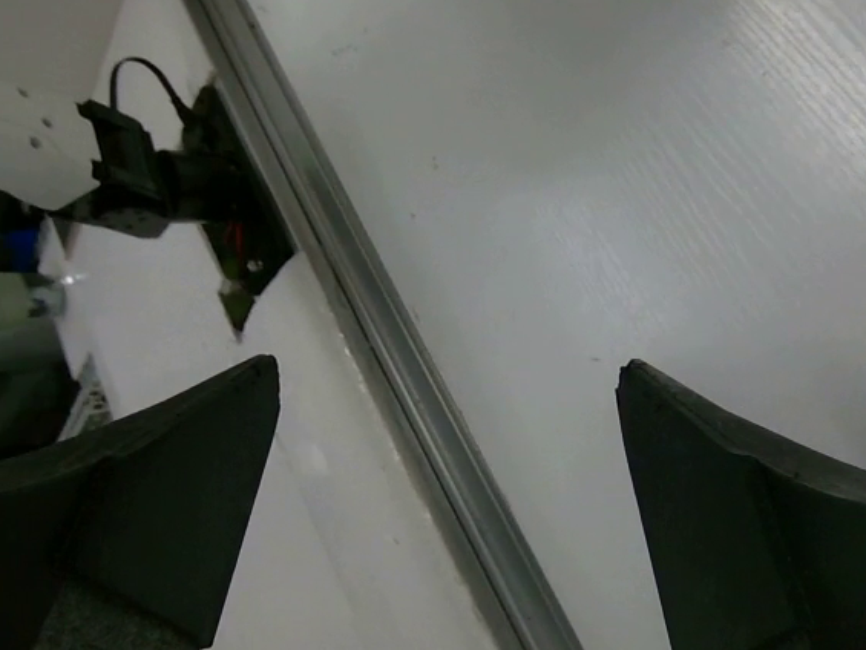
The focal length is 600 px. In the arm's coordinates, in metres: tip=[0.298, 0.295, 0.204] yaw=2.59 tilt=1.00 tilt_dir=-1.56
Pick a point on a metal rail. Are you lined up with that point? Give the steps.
Metal rail: pixel (512, 595)
Going straight down, the gripper lands at: (705, 310)
Offset right in the picture ≈ -0.125 m
Offset up in the picture ≈ -0.200 m
Picture right, in the arm's axes = (cos(yaw), sin(yaw)) = (cos(2.59), sin(2.59)) = (-0.852, 0.524)
Picture up, in the arm's axes = (-sin(yaw), cos(yaw)) = (-0.524, -0.852)
Move = offset right * picture right + offset up * picture up = -0.125 * (-0.852, 0.524) + (-0.200) * (-0.524, -0.852) = (0.211, 0.105) m
New position = tip + move = (0.298, 0.295) + (0.211, 0.105) = (0.509, 0.400) m
Length of the move = sqrt(0.211^2 + 0.105^2) = 0.236 m
Lined up (within 0.02 m)? 0.236 >= 0.02, so no
